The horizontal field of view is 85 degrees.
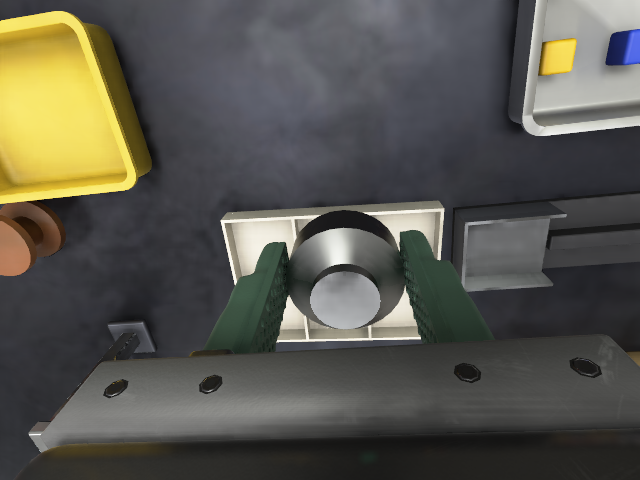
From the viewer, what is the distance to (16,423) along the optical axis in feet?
1.820

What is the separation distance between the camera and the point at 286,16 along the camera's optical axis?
0.958 ft

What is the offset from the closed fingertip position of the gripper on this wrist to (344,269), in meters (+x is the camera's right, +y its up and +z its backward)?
(-0.002, -0.004, 0.028)

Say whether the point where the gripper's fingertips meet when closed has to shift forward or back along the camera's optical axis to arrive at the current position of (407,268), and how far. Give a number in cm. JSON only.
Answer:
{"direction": "back", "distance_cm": 2.3}

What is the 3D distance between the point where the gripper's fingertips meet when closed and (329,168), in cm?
19.8

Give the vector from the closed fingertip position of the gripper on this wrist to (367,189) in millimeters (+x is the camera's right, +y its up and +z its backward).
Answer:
(37, 58, -189)

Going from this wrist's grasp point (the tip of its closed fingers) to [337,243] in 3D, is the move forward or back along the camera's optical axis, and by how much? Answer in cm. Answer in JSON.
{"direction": "back", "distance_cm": 2.3}

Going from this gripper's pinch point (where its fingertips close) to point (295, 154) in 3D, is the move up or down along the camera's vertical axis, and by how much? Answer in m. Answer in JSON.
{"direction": "up", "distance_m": 0.091}

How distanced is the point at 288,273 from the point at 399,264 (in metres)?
0.047

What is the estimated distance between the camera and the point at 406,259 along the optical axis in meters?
0.141

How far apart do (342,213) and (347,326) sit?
0.049 m

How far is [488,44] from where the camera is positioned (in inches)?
11.49

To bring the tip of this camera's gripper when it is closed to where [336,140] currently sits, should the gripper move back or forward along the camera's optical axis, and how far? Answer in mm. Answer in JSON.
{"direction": "forward", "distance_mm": 170}

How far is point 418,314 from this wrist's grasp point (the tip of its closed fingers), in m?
0.054

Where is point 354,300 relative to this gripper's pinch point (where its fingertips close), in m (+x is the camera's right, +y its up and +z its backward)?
(0.003, -0.017, 0.024)

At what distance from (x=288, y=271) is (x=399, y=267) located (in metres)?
0.047

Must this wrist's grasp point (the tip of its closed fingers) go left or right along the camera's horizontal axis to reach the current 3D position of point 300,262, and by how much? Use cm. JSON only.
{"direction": "left", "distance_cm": 1.9}

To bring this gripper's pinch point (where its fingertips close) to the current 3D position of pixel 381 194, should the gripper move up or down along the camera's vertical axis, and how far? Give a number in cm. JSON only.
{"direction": "up", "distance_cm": 5.3}

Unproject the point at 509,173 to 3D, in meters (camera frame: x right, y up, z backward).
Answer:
(0.183, 0.064, -0.337)

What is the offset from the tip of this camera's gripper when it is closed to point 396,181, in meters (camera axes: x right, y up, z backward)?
(0.065, 0.065, -0.184)
